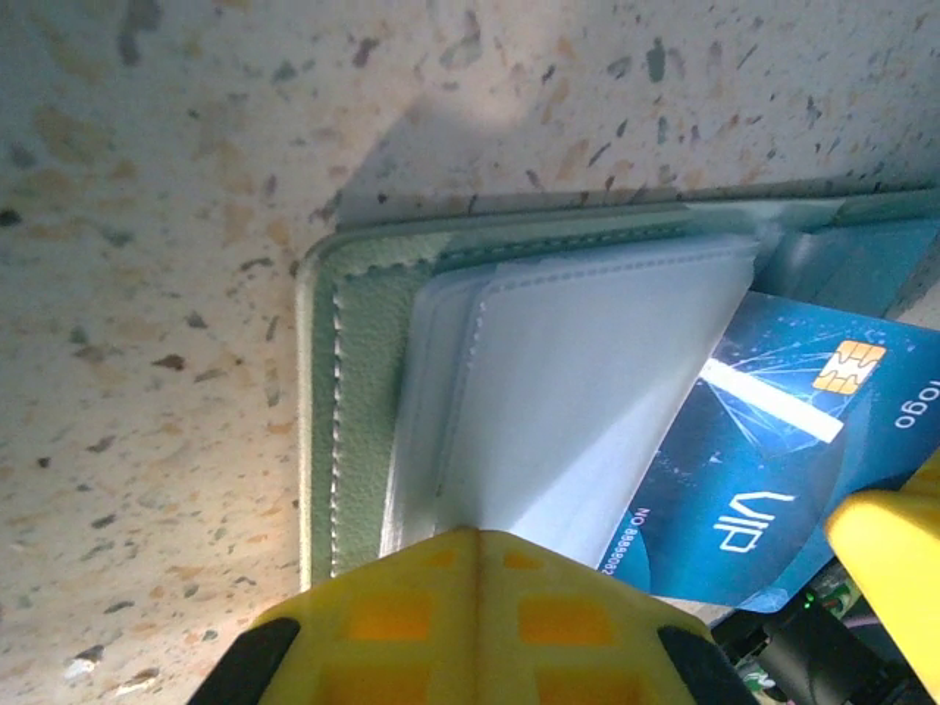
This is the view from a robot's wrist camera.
> left or right for the grey-green stitched fold-out card holder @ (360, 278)
left
> I need to point straight at the blue credit card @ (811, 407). How much left/right, how much up/down, in cm? A rough figure will do. Just the number. Positive means right and up.
6, 1
> Could you estimate how far the grey-green stitched fold-out card holder is from the camera, in cm? A rough figure will do. Just the number.
6
> What's the depth of the blue credit card in this frame, in cm? A rough figure will do. Just the number.
11
> In the hand cam, gripper up or down to aim squarely at the grey-green stitched fold-out card holder?
up
